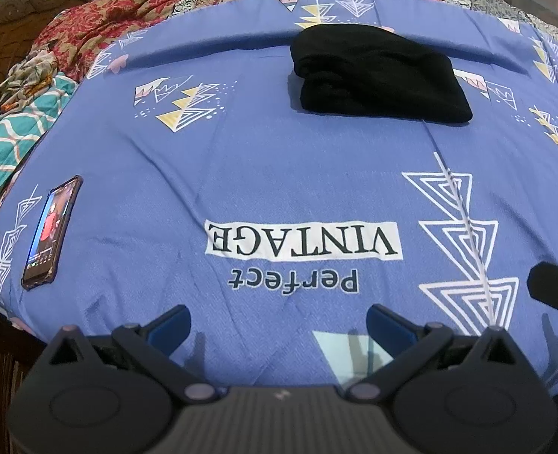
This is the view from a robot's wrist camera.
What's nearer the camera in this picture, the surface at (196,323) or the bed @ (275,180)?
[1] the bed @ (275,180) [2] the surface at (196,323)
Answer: 2
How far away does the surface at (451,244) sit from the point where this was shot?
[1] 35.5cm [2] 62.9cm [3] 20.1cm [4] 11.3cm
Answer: 3
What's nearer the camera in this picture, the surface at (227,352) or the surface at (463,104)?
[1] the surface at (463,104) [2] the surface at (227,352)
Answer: 2
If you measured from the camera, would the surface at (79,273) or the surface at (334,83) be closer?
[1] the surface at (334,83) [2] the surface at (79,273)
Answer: 2
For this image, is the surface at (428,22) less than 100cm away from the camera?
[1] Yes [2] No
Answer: 1
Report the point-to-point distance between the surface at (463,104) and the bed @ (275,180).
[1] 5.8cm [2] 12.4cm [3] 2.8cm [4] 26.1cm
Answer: 4
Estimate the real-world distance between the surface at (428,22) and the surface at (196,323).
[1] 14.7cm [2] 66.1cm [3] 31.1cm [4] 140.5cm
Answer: 2
